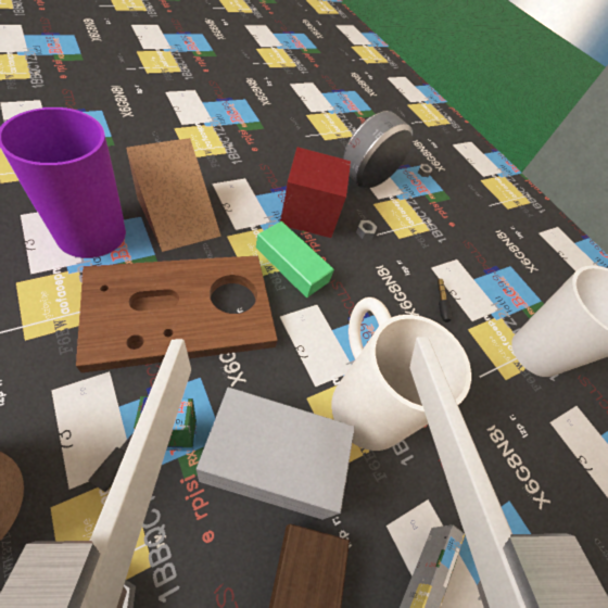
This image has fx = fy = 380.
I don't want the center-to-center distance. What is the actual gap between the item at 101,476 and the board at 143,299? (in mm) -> Around 56 mm.
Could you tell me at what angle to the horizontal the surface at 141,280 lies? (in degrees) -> Around 0 degrees.
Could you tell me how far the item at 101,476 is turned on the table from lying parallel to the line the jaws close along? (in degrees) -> Around 60 degrees.
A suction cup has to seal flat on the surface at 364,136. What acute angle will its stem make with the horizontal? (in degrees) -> Around 40 degrees.
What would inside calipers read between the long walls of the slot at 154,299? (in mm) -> Around 20 mm.
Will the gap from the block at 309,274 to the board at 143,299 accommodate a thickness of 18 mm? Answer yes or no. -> No.
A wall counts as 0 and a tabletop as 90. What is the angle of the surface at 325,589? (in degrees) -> Around 90 degrees.
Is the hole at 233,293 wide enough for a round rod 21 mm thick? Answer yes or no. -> Yes.
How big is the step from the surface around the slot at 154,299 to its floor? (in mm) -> Around 10 mm.
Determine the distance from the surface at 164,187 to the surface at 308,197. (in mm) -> Around 140 mm.
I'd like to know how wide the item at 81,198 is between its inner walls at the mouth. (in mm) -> Around 64 mm.
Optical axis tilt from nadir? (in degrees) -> Around 35 degrees.
